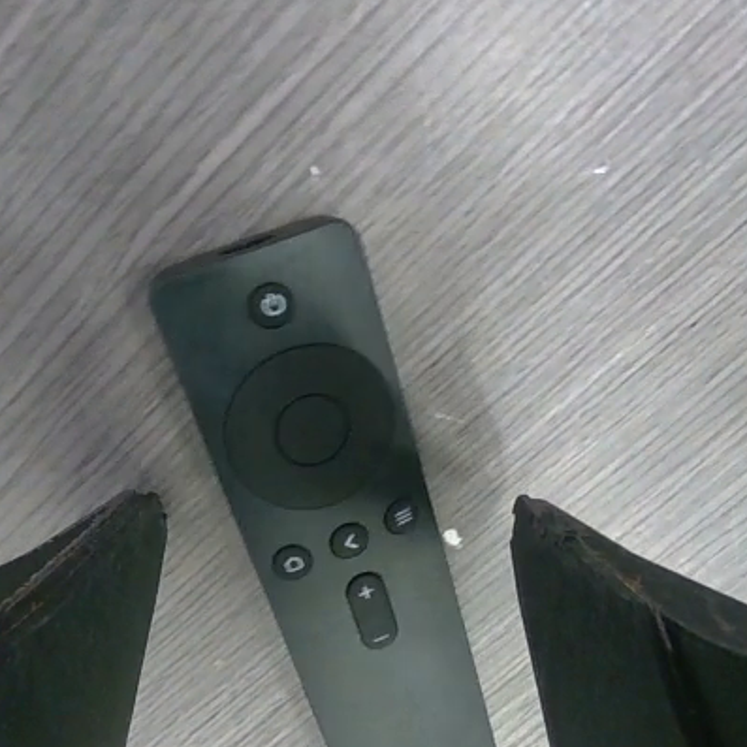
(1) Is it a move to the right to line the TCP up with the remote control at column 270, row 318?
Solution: No
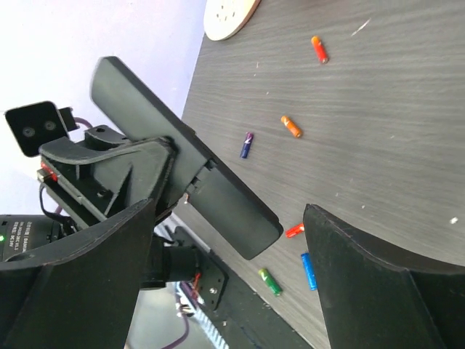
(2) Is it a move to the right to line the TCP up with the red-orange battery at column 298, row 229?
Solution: Yes
